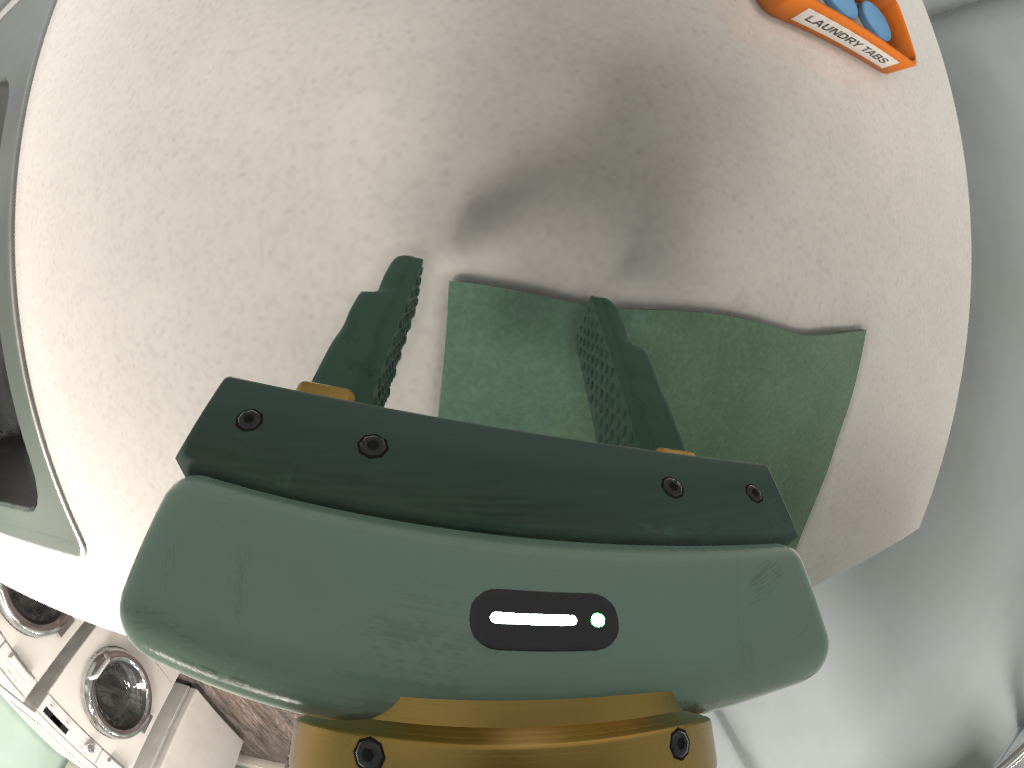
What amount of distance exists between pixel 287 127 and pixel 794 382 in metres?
0.292

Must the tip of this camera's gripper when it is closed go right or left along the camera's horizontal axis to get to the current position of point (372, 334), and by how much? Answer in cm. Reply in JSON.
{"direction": "left", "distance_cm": 3.1}

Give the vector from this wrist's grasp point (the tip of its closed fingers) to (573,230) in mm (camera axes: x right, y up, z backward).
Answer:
(30, 36, -22)

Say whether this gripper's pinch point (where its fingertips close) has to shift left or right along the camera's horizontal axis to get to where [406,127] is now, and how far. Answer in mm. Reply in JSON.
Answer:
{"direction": "left", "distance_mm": 42}

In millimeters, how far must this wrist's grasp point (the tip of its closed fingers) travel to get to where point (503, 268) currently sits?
29

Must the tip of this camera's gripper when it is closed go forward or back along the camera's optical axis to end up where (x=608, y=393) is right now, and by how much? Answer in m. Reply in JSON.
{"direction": "back", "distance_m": 0.032}

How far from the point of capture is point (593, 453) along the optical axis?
0.228ft

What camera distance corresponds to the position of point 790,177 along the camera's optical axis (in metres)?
0.173

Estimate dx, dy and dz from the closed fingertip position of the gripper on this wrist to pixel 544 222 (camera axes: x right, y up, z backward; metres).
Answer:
(0.017, 0.038, -0.019)

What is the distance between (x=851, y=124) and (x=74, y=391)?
52.1 centimetres

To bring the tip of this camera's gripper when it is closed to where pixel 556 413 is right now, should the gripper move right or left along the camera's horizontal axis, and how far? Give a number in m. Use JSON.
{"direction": "right", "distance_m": 0.024}

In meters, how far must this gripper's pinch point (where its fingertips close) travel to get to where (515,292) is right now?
0.023

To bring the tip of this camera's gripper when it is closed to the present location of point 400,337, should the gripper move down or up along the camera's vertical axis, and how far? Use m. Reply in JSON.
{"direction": "down", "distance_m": 0.018}

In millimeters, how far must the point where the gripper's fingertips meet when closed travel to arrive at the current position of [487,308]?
23

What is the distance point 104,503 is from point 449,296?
27.5 cm

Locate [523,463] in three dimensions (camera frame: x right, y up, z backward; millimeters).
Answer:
(2, -12, -64)

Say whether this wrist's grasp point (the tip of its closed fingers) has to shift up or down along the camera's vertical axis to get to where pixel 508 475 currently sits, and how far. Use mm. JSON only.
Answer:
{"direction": "down", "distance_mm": 45}

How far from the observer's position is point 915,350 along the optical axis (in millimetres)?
216

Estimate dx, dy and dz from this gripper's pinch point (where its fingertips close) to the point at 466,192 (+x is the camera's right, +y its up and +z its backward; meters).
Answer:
(-0.016, 0.050, -0.012)

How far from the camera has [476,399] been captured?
0.181 m
